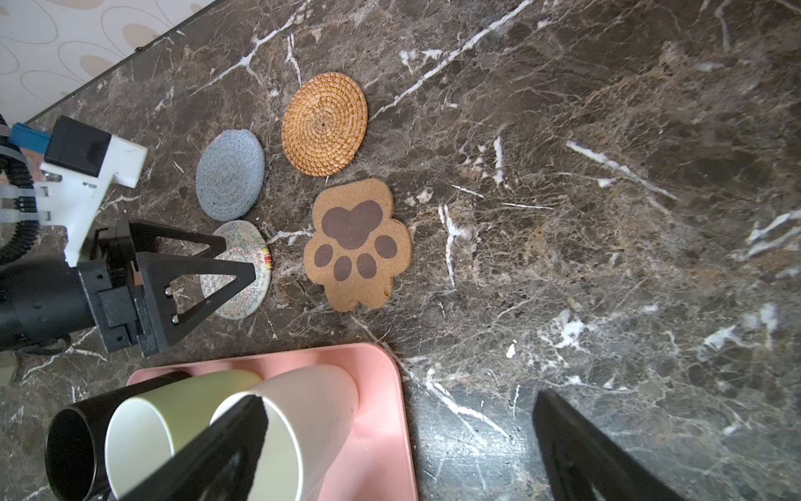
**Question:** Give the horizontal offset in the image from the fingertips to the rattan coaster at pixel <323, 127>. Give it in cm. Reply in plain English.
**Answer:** The lateral move that lines the hand up with the rattan coaster at pixel <323, 127> is 8.3cm left.

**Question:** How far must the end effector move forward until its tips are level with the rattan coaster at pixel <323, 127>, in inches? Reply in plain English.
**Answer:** Moving straight along its axis, the tool tip reaches the level of the rattan coaster at pixel <323, 127> after 10.2in.

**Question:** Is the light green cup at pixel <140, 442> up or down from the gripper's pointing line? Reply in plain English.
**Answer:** In the gripper frame, the vertical direction toward the light green cup at pixel <140, 442> is down.

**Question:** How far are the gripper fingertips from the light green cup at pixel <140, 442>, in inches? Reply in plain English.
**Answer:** From the end effector fingertips to the light green cup at pixel <140, 442> it is 11.4in.

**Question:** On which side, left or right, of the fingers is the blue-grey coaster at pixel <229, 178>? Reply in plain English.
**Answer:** Compared with the jaws, the blue-grey coaster at pixel <229, 178> is off to the left.

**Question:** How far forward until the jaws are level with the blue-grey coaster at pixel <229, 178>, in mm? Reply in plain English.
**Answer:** The approach depth from the fingertips to the blue-grey coaster at pixel <229, 178> is about 275mm.

